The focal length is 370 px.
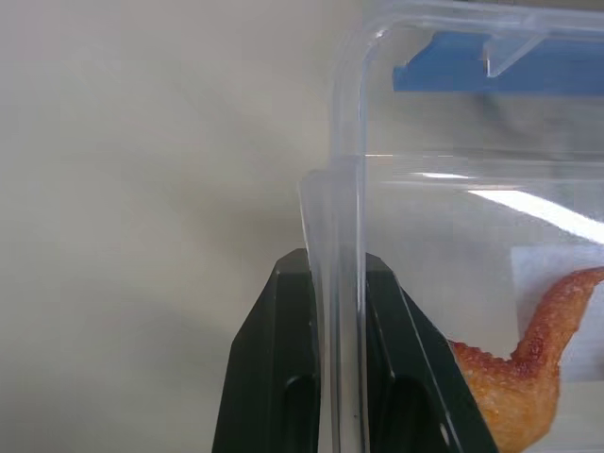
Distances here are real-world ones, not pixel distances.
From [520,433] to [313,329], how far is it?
0.07 m

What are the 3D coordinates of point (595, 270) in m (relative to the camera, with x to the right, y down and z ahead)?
(0.099, 0.014, 0.123)

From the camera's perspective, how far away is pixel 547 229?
5.09 inches

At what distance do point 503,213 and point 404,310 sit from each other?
79 millimetres

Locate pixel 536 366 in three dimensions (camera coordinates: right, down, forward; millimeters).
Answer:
(64, 38, 101)

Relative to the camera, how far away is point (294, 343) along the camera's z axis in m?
0.06

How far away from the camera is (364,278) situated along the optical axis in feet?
0.26

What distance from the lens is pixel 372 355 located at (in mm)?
66

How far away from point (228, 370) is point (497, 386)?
0.245 feet

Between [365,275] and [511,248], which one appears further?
[511,248]

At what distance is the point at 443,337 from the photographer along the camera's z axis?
0.225 feet

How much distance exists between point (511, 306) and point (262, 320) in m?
0.09

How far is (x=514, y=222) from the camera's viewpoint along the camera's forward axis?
0.13 meters

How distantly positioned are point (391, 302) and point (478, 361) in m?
0.05

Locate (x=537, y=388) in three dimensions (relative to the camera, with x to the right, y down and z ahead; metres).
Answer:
(0.063, 0.043, 0.098)

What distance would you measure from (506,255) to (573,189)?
0.04 meters

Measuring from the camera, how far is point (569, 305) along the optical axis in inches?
4.46

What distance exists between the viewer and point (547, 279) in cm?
12.4

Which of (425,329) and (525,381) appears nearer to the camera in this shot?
(425,329)

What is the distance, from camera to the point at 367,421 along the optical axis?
2.68 inches

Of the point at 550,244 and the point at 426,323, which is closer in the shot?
the point at 426,323
